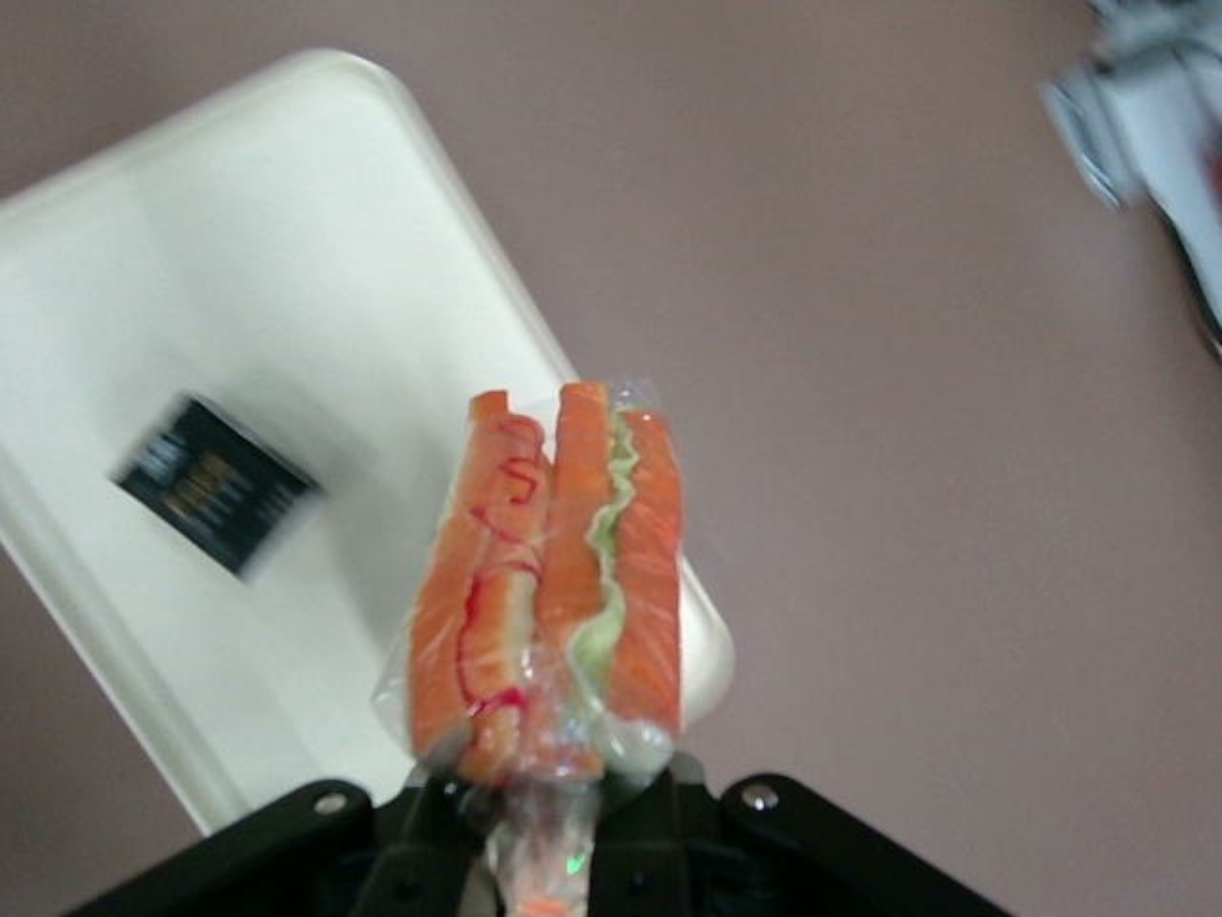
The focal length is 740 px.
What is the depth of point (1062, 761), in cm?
43.3
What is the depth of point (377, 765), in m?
0.369
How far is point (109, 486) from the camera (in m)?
0.351
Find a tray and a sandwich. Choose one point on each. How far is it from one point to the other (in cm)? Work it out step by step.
Tray: at (268, 268), depth ≈ 36.2 cm
Sandwich: at (554, 574), depth ≈ 11.9 cm
Gap across the image ≈ 19.8 cm
Depth gap = 36.2 - 11.9 = 24.3 cm
Distance = √(gap across the image² + depth gap²) = √(19.8² + 24.3²) = 31.3 cm
